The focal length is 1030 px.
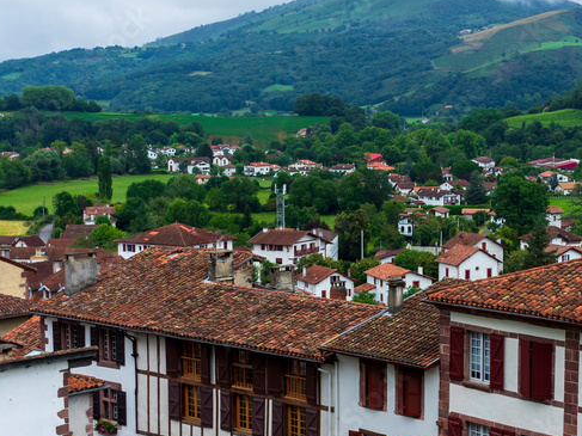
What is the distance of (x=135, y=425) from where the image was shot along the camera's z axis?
28533 mm

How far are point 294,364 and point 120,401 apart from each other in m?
6.27

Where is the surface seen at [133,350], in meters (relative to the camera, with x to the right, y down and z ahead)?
(-4.27, 3.63, 28.38)

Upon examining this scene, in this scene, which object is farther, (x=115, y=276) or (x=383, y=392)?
(x=115, y=276)

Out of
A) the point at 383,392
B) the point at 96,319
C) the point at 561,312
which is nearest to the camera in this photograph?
the point at 561,312

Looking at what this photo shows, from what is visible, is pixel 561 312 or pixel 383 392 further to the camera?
pixel 383 392

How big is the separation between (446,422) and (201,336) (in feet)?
23.9

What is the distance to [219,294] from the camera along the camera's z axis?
28479mm

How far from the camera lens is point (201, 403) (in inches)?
1064

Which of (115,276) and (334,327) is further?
(115,276)

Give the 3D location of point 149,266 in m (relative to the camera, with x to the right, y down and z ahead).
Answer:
(-4.22, 1.50, 31.54)

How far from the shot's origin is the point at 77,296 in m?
30.6

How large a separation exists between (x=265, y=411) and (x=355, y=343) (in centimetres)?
345

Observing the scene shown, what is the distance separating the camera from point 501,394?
2061 cm

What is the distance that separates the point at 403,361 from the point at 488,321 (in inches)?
97.3

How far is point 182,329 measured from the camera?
26994 mm

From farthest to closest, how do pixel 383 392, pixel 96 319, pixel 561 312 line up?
1. pixel 96 319
2. pixel 383 392
3. pixel 561 312

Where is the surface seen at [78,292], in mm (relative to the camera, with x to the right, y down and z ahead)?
(-6333, 2247, 31505)

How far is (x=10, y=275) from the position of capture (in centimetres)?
3914

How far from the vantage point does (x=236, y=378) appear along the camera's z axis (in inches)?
1033

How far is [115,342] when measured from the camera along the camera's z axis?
28822 millimetres

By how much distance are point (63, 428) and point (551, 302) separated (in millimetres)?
9630

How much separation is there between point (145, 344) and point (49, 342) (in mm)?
4027
